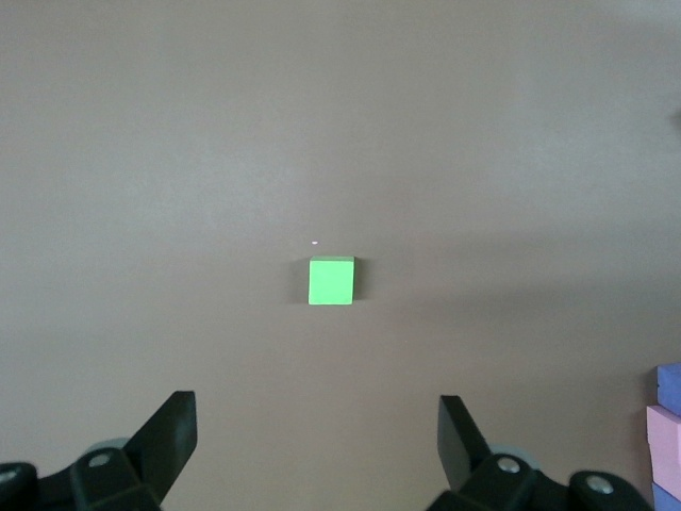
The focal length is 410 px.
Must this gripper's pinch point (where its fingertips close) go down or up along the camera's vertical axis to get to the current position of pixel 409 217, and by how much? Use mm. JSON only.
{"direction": "up", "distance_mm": 124}

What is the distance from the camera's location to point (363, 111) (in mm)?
588

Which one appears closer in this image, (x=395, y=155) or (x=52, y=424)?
(x=395, y=155)

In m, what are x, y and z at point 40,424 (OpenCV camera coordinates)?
(-0.482, 0.261, 0.651)

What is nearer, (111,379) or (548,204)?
(548,204)

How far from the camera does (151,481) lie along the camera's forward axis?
0.396ft

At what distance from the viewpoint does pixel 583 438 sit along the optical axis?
2.074 feet

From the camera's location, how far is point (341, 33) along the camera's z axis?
0.576 metres

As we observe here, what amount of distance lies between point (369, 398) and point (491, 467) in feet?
1.807

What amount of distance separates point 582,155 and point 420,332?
346 millimetres

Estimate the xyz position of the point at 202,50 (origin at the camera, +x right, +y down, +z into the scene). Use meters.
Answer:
(-0.201, -0.298, 0.583)

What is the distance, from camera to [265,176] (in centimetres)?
60.0

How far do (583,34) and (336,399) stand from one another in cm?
63.5

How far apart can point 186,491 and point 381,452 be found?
1.049 ft

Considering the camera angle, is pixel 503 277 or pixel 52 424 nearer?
pixel 503 277

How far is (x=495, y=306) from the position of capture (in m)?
0.613

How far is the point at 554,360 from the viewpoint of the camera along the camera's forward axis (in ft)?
2.033

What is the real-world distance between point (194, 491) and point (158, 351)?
0.236 m

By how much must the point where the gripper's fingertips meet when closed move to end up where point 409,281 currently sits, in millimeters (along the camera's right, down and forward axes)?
(107, -30, 449)

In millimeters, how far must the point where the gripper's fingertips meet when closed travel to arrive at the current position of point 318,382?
486

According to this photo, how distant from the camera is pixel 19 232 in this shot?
618 mm

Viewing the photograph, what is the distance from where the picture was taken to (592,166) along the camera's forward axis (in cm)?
58.8

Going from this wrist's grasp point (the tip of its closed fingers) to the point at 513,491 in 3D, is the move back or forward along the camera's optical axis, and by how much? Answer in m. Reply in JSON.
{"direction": "back", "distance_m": 0.069}

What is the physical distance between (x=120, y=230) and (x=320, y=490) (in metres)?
0.508

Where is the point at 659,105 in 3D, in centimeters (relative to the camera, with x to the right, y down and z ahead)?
(44.5, -21.8, 57.7)
